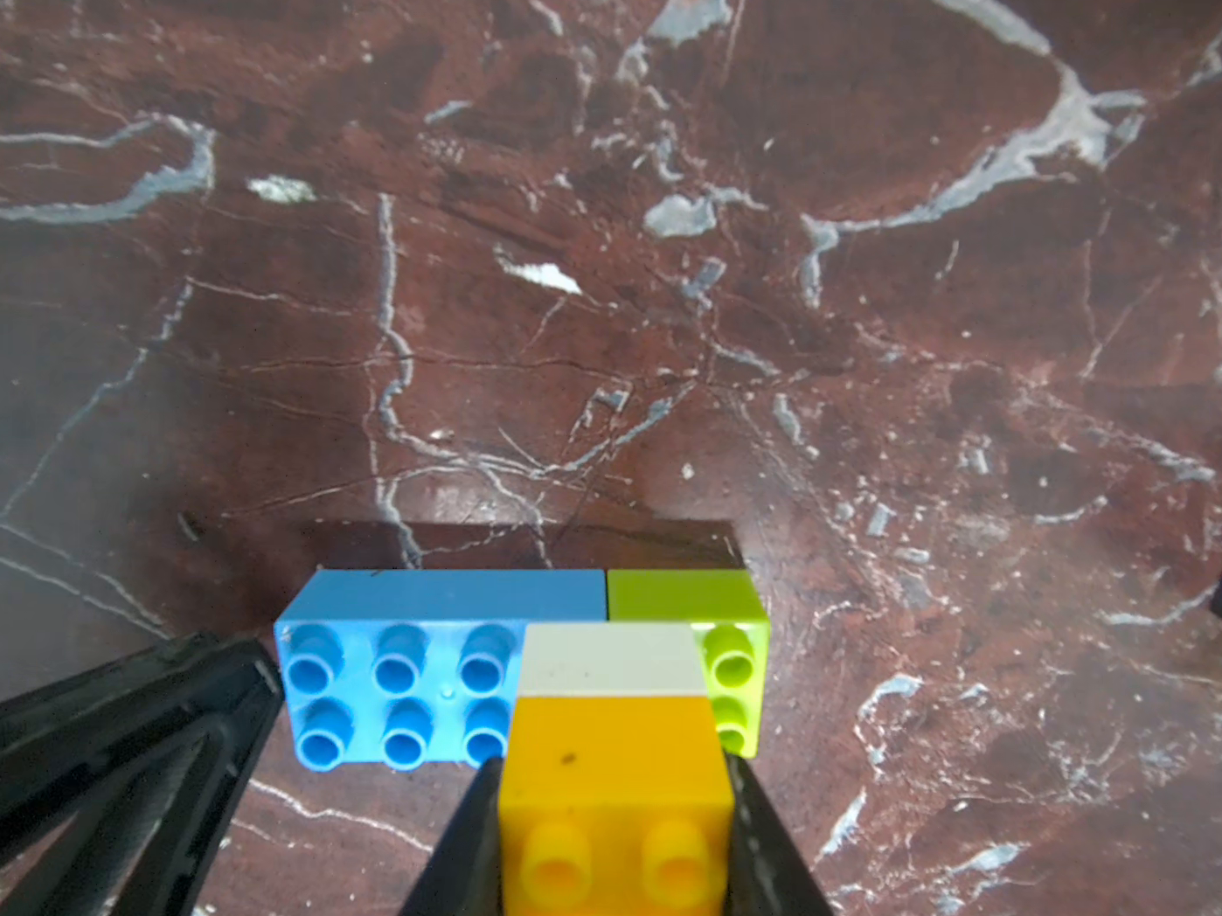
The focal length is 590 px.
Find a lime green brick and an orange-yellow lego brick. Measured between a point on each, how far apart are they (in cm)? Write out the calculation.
Lime green brick: at (713, 600), depth ~ 12.0 cm
Orange-yellow lego brick: at (614, 779), depth ~ 8.2 cm
Difference across the image ~ 2.5 cm
Depth difference = 12.0 - 8.2 = 3.8 cm
Straight-line distance = sqrt(difference across the image**2 + depth difference**2) = sqrt(2.5**2 + 3.8**2) = 4.5 cm
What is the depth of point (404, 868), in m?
0.16
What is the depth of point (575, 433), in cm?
12.3
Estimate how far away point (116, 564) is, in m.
0.13
